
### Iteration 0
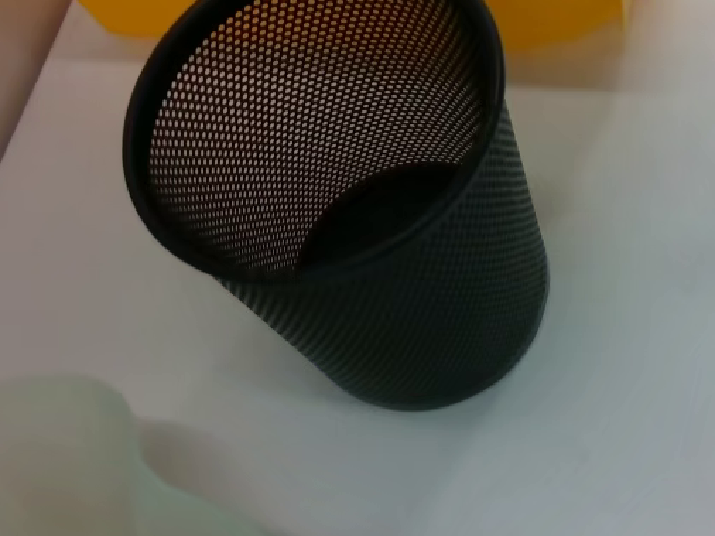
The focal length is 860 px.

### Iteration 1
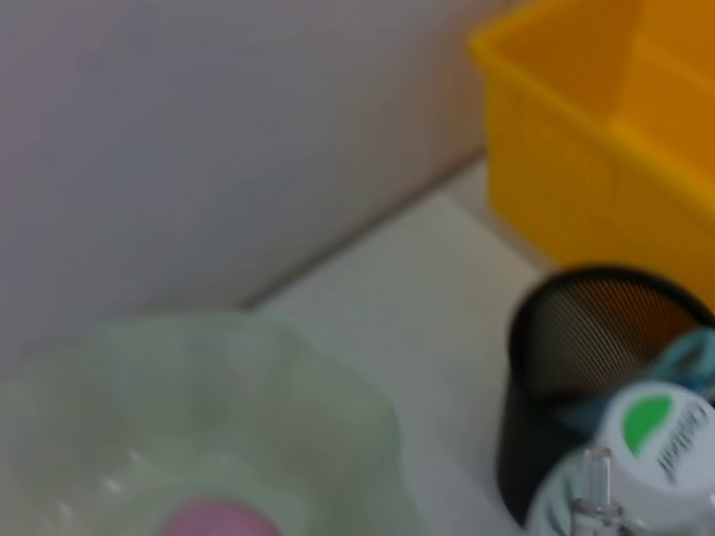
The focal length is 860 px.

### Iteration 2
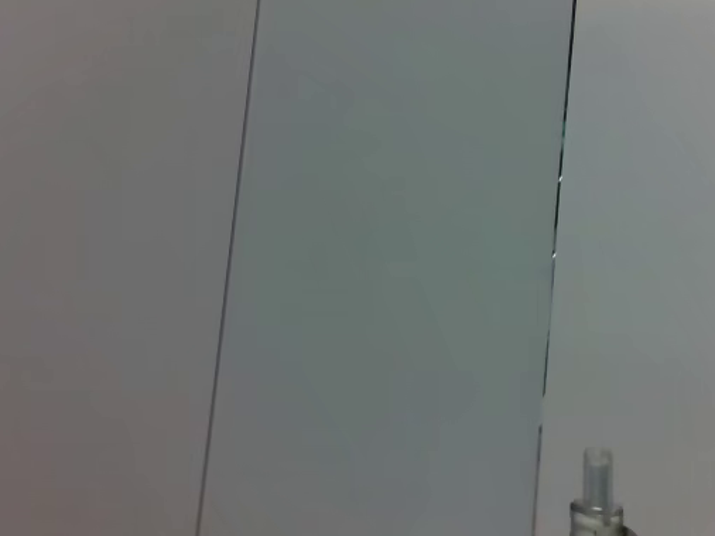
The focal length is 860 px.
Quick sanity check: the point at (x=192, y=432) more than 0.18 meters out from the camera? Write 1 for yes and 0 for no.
1
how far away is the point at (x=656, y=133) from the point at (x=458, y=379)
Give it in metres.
0.279 meters.
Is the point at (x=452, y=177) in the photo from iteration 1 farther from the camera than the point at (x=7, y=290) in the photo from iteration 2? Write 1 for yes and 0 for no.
1
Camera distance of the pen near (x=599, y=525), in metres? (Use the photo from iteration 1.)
0.225 meters.
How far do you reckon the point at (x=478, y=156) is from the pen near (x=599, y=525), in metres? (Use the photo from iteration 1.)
0.334 meters.
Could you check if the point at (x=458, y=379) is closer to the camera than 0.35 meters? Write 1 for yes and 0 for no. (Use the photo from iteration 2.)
0
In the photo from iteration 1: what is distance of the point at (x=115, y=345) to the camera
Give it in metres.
0.392 meters.
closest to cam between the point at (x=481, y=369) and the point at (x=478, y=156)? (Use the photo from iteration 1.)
The point at (x=481, y=369).
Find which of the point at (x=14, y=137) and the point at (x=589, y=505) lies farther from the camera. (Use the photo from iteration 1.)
The point at (x=14, y=137).
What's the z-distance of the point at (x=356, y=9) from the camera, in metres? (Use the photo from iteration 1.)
0.399 meters.
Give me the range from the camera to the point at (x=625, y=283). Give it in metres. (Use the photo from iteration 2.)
0.707 meters.
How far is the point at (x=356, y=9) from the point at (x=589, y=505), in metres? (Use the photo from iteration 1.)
0.259 meters.
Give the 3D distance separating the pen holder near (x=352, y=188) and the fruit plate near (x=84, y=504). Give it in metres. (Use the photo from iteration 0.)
0.123 meters.
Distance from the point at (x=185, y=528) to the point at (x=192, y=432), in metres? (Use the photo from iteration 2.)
0.042 meters.
